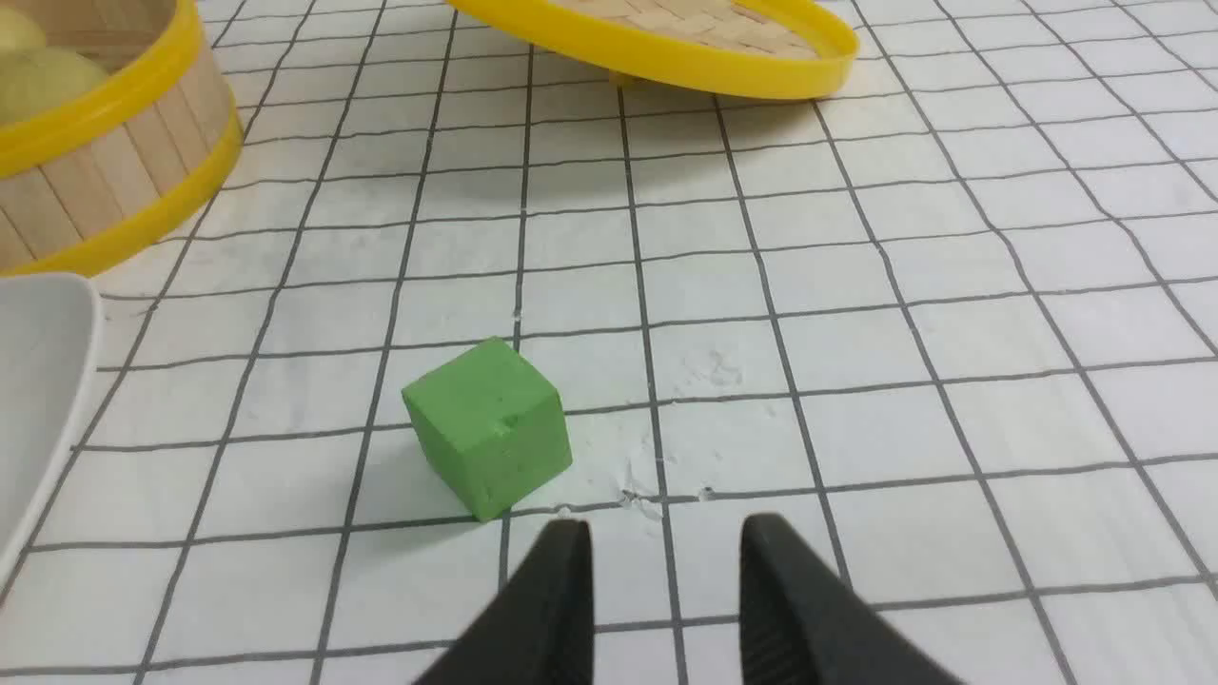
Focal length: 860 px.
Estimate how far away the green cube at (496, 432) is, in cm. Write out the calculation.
Actual size: about 4.7 cm
Edges: (451, 360), (533, 489)
Size in pixels = sqrt((533 - 451)^2 + (489 - 360)^2) = 153 px
Distance from the camera = focal length * actual size / size in pixels = 860 * 4.7 / 153 = 26.4 cm
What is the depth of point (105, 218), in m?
0.360
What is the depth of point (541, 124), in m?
0.436
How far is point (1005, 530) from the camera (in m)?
0.249
